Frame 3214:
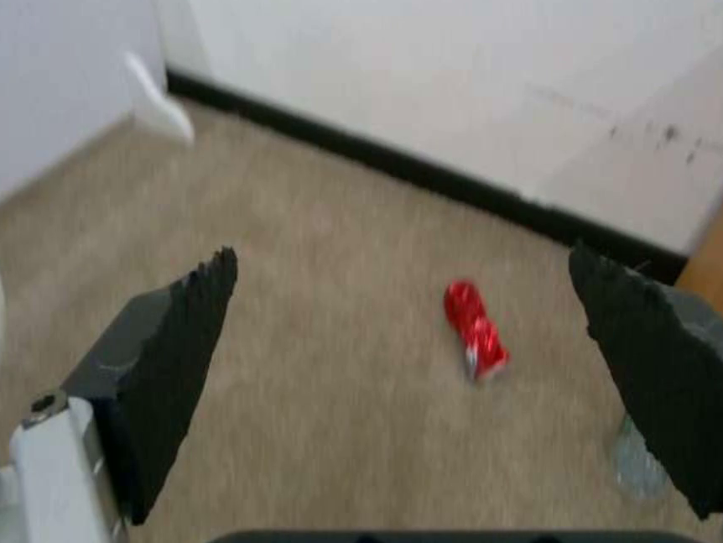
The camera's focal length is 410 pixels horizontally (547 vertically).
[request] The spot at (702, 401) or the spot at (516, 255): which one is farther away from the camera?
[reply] spot at (516, 255)
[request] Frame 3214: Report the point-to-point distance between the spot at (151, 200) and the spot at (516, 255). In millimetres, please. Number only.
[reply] 652
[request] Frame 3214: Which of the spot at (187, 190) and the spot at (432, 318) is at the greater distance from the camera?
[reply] spot at (187, 190)
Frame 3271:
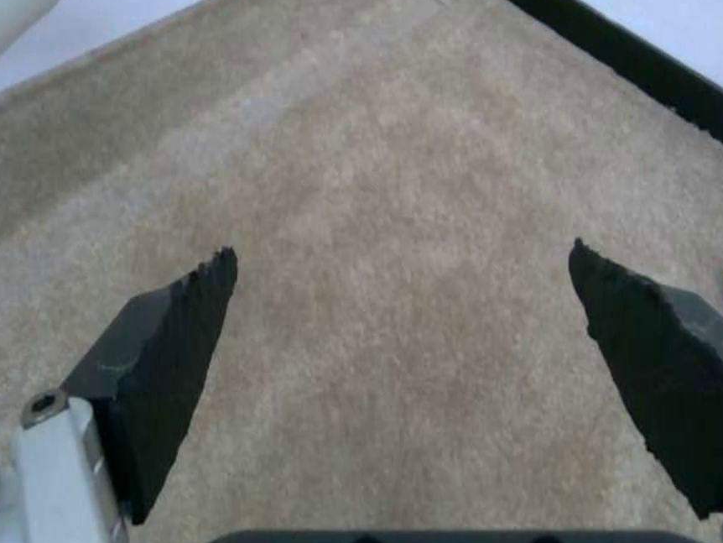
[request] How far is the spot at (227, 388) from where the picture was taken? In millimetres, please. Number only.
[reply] 365
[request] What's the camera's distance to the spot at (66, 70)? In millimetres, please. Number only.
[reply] 519
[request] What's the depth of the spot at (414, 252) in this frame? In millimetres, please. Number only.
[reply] 449
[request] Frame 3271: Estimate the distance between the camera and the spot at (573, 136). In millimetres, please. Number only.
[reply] 562
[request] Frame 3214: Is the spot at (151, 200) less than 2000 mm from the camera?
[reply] yes
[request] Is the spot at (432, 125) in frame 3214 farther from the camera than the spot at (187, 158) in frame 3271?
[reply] yes
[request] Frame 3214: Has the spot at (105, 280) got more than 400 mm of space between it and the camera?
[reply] yes
